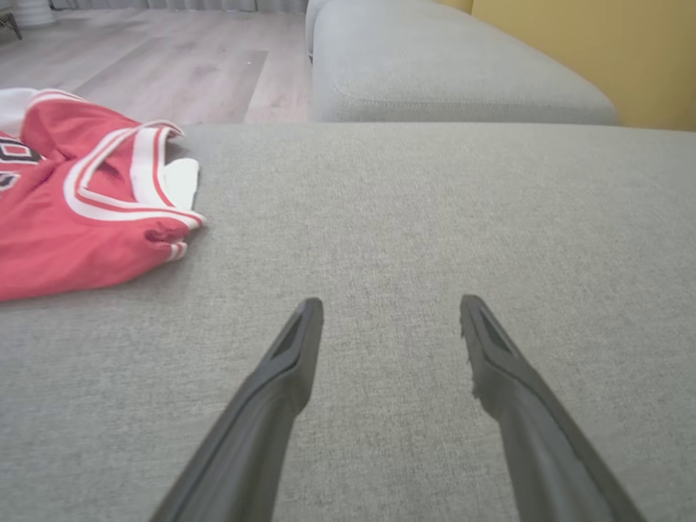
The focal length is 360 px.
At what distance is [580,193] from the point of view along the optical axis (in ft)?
0.862

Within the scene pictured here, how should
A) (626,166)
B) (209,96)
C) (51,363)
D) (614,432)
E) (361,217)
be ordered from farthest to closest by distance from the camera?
(209,96) → (626,166) → (361,217) → (51,363) → (614,432)

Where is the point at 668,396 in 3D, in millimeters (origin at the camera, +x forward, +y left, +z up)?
(147, -153, -65)

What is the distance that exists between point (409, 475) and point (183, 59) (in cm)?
232.8

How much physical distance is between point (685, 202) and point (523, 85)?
44.3 centimetres

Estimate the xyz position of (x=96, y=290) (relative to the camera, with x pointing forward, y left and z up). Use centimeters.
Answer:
(19.8, 13.2, -1.6)

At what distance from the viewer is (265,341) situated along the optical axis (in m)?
0.173

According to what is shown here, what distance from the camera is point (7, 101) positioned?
1.090ft

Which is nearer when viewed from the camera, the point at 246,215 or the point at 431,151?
the point at 246,215

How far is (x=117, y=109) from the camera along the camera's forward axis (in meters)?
1.430

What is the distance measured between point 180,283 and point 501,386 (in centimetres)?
17.8

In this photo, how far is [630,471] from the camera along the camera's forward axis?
0.128m

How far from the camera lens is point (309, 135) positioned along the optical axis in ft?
1.169

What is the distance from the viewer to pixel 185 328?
180 millimetres

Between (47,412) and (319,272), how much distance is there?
0.133 meters

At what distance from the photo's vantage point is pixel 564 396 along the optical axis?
0.149m

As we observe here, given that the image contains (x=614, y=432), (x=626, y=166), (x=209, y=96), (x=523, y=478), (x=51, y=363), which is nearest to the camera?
(x=523, y=478)

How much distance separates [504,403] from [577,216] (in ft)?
0.730

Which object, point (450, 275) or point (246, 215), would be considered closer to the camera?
point (450, 275)

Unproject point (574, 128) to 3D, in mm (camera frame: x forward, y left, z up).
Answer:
(387, -263, 155)

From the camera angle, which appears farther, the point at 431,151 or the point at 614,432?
the point at 431,151

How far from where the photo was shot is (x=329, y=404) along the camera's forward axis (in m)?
0.151

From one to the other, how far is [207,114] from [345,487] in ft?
4.941
